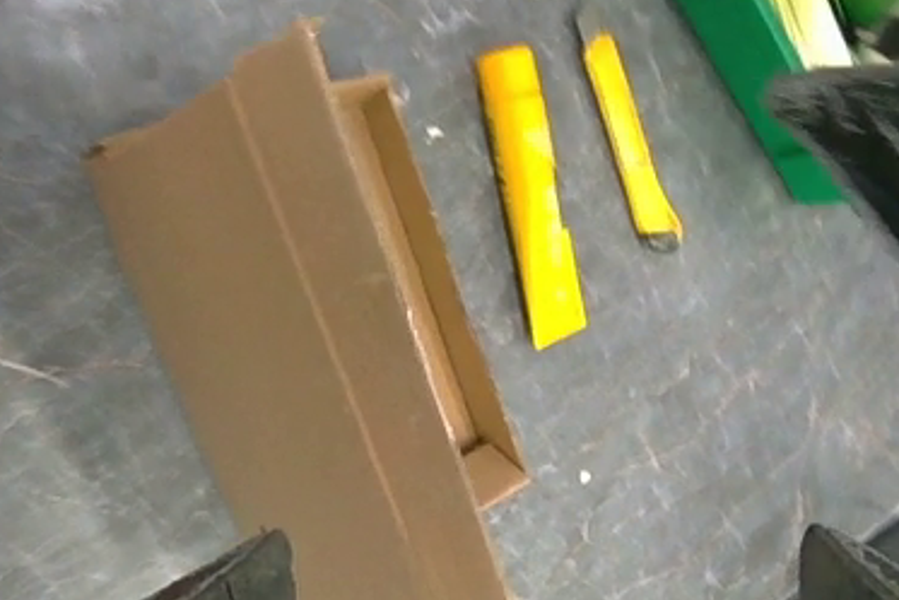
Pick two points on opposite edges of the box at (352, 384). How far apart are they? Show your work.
Real span ≈ 13.7 cm
Opposite edges: (199, 439), (476, 341)
Span in the image = sqrt((476 - 199)^2 + (439 - 341)^2) = 294 px
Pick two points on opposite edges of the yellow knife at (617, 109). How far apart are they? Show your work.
Real span ≈ 14.6 cm
Opposite edges: (581, 8), (667, 251)
Span in the image = sqrt((667 - 581)^2 + (251 - 8)^2) = 258 px
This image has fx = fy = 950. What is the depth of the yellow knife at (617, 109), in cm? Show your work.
Distance from the camera = focal length * real span / span in the image = 950 * 14.6 / 258 = 53.8 cm
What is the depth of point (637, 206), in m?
0.549
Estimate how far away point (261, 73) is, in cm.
24.2
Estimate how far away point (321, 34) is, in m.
0.427
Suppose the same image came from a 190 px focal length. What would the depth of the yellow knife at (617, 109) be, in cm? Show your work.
Distance from the camera = focal length * real span / span in the image = 190 * 14.6 / 258 = 10.8 cm
